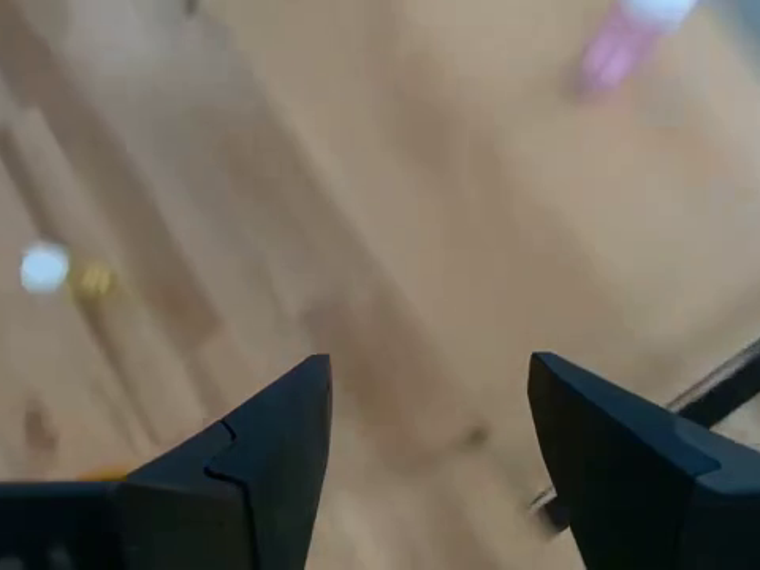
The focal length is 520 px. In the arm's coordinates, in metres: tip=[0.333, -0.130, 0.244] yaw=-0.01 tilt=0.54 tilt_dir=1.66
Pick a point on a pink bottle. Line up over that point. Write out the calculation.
Pink bottle: at (635, 38)
Spot straight below the gripper: (428, 375)
Offset right in the picture ≈ 0.080 m
Offset up in the picture ≈ 0.127 m
Picture right, in the arm's axes = (cos(yaw), sin(yaw)) = (cos(-0.01), sin(-0.01)) = (1.000, -0.010)
Picture up, in the arm's axes = (-sin(yaw), cos(yaw)) = (0.010, 1.000)
Move = offset right × picture right + offset up × picture up = 0.080 × (1.000, -0.010) + 0.127 × (0.010, 1.000) = (0.081, 0.126) m
Goal = tip + move = (0.333, -0.130) + (0.081, 0.126) = (0.414, -0.004) m
Distance to move = √(0.081² + 0.126²) = 0.150 m
Lined up before the move (within 0.02 m)? 0.150 ≥ 0.02, so no
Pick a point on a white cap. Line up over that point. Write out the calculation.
White cap: at (48, 258)
Spot straight below the gripper: (428, 375)
Offset right in the picture ≈ -0.234 m
Offset up in the picture ≈ 0.070 m
Picture right, in the arm's axes = (cos(yaw), sin(yaw)) = (cos(-0.01), sin(-0.01)) = (1.000, -0.010)
Picture up, in the arm's axes = (-sin(yaw), cos(yaw)) = (0.010, 1.000)
Move = offset right × picture right + offset up × picture up = -0.234 × (1.000, -0.010) + 0.070 × (0.010, 1.000) = (-0.233, 0.072) m
Goal = tip + move = (0.333, -0.130) + (-0.233, 0.072) = (0.100, -0.058) m
Distance to move = √((-0.233)² + 0.072²) = 0.244 m
Lined up before the move (within 0.02 m)? 0.244 ≥ 0.02, so no
